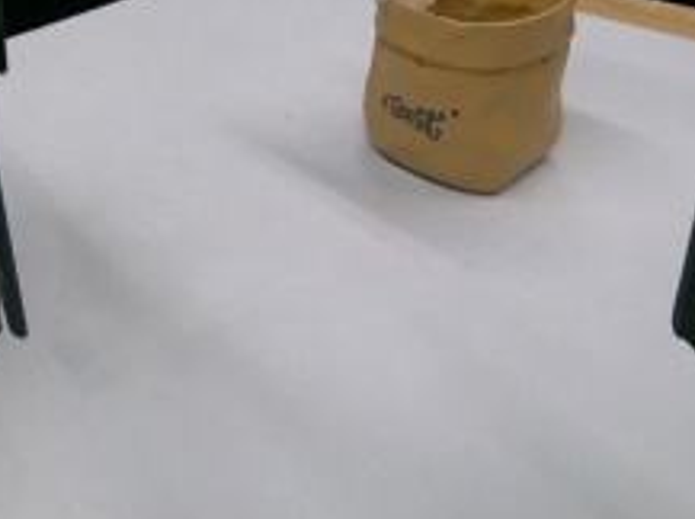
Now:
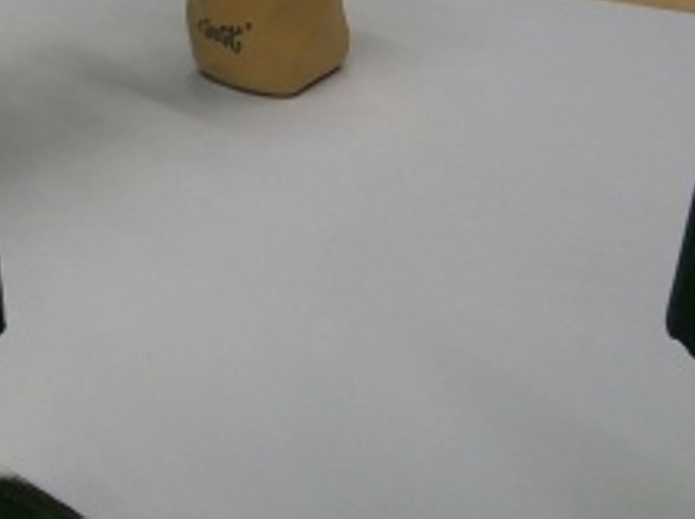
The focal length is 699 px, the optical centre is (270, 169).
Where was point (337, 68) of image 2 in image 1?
[543, 159]
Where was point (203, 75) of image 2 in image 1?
[381, 154]
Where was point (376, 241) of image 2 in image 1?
[661, 444]
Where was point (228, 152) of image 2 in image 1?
[432, 272]
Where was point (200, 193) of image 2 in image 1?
[408, 335]
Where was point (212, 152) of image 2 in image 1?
[411, 270]
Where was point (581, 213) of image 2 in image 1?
out of view
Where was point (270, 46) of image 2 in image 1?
[478, 138]
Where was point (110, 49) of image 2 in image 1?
[259, 104]
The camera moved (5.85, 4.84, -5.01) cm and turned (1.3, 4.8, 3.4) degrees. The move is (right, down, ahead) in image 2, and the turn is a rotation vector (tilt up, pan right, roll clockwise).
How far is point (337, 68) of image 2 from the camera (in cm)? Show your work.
In image 1: (543, 159)
Lens distortion: small
Corrected for the turn = (543, 159) rotated by (-1.3, -4.8, -3.4) degrees = (477, 161)
Shift in x = 477 - 337 = 140 px
Pixels from centre = 477 - 270 = 207 px
Depth = (focal length * move right - pixels from centre * move ahead) / shift = (699 * 5.85 - 207 * (-5.01)) / 140 = (4089.15 - (-1037.07)) / 140 = 5126.22 / 140 = 36.6 cm
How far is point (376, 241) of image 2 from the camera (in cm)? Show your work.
In image 1: (661, 444)
Lens distortion: small
Corrected for the turn = (661, 444) rotated by (-1.3, -4.8, -3.4) degrees = (606, 429)
Shift in x = 606 - 376 = 230 px
Pixels from centre = 606 - 270 = 336 px
Depth = (focal length * move right - pixels from centre * move ahead) / shift = (699 * 5.85 - 336 * (-5.01)) / 230 = (4089.15 - (-1683.36)) / 230 = 5772.51 / 230 = 25.1 cm
